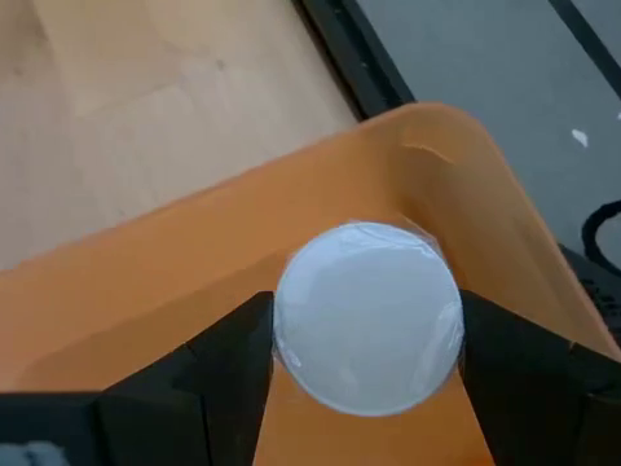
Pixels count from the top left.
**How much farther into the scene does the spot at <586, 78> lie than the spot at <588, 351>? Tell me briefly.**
Around 114.8 centimetres, I think.

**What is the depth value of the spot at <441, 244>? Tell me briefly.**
16.2 centimetres.

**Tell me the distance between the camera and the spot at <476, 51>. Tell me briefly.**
Somewhere near 122.0 centimetres.

